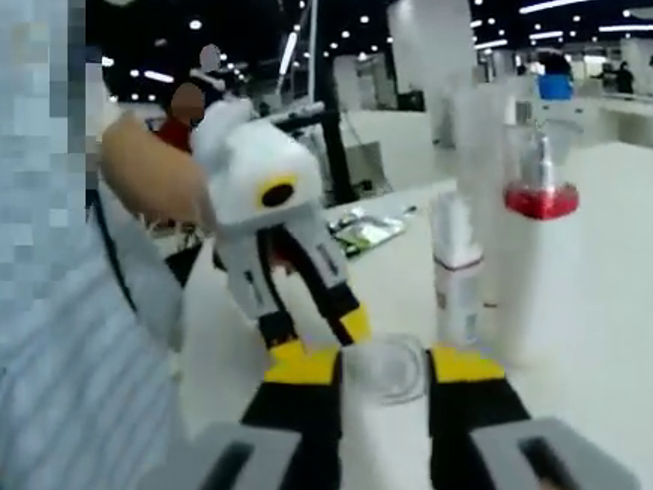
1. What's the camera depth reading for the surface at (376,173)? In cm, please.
It's about 206 cm away.
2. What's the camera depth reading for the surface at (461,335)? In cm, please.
It's about 21 cm away.
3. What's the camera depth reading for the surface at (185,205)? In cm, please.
It's about 29 cm away.
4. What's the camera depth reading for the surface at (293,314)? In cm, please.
It's about 32 cm away.
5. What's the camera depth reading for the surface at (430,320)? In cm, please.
It's about 27 cm away.
